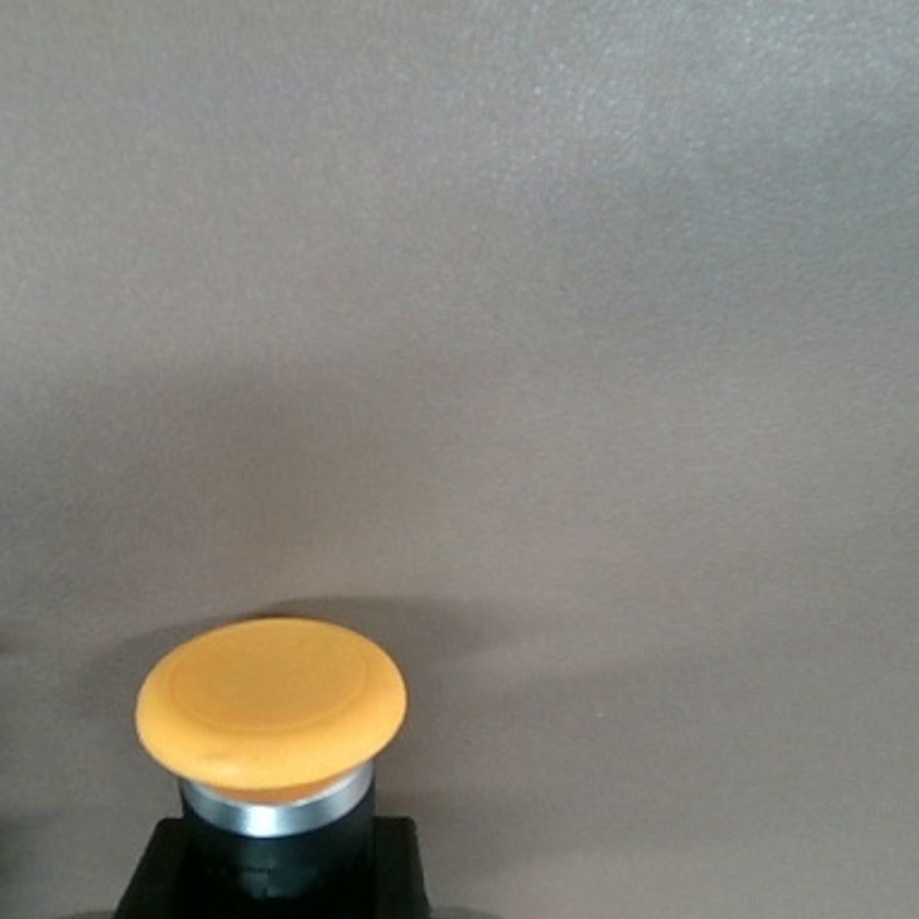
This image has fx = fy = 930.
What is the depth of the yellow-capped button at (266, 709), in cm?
13.3
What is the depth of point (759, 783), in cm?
16.8
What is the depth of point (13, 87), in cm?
13.2
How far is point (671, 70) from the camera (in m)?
0.13
